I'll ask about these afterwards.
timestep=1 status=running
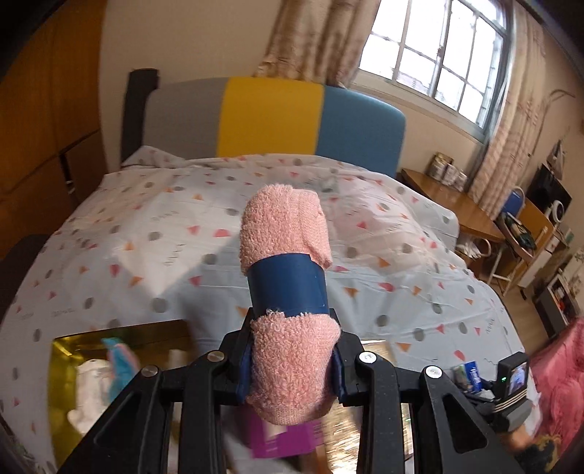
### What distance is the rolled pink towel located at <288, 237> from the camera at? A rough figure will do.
The camera is separated from the rolled pink towel located at <288, 237> by 11 cm.

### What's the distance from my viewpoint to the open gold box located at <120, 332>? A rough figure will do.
The estimated depth of the open gold box located at <120, 332> from the camera is 25 cm.

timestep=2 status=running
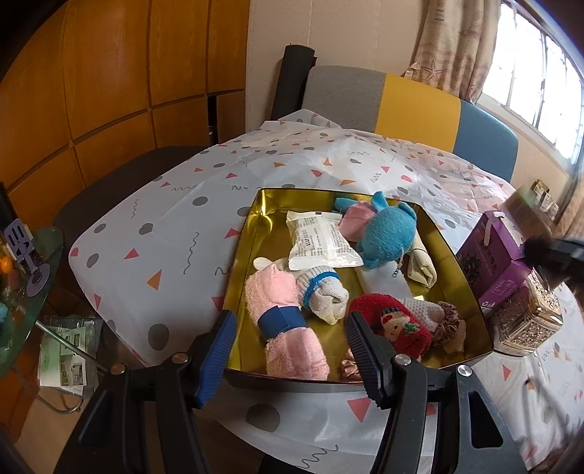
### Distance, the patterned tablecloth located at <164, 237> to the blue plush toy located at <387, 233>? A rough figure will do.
The vector from the patterned tablecloth located at <164, 237> to the blue plush toy located at <387, 233> has a length of 32 cm.

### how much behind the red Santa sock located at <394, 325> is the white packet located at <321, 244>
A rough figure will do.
The distance from the camera to the white packet located at <321, 244> exceeds that to the red Santa sock located at <394, 325> by 8 cm.

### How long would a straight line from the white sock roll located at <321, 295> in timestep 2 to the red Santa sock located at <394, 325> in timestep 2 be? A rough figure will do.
A straight line from the white sock roll located at <321, 295> in timestep 2 to the red Santa sock located at <394, 325> in timestep 2 would be 7 cm long.

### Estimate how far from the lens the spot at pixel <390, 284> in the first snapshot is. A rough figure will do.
The depth of the spot at pixel <390, 284> in the first snapshot is 45 cm.

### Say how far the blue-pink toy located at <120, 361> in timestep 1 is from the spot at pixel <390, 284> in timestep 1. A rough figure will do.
The blue-pink toy located at <120, 361> in timestep 1 and the spot at pixel <390, 284> in timestep 1 are 50 cm apart.

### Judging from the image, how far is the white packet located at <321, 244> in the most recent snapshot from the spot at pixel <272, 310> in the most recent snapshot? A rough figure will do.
The white packet located at <321, 244> in the most recent snapshot and the spot at pixel <272, 310> in the most recent snapshot are 10 cm apart.

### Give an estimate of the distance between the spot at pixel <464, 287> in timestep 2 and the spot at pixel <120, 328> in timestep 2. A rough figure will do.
The estimated distance from the spot at pixel <120, 328> in timestep 2 to the spot at pixel <464, 287> in timestep 2 is 43 cm.

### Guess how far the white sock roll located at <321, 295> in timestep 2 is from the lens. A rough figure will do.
The range from the camera to the white sock roll located at <321, 295> in timestep 2 is 20 cm.

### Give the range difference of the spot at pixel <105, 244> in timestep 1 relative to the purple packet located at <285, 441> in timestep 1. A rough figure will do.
With the purple packet located at <285, 441> in timestep 1 set to zero depth, the spot at pixel <105, 244> in timestep 1 sits at 25 cm.

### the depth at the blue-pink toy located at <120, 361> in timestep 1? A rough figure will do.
The estimated depth of the blue-pink toy located at <120, 361> in timestep 1 from the camera is 19 cm.

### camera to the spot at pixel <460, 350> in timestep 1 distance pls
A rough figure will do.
The distance between the lens and the spot at pixel <460, 350> in timestep 1 is 35 cm.

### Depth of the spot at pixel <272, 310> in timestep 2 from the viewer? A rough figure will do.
The z-distance from the camera to the spot at pixel <272, 310> in timestep 2 is 20 cm.

